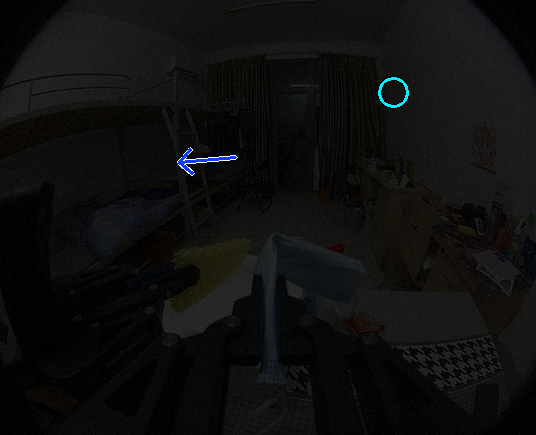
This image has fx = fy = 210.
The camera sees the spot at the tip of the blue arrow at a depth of 163 cm.
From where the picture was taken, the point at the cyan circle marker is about 220 cm away.
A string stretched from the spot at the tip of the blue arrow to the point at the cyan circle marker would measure 313 cm.
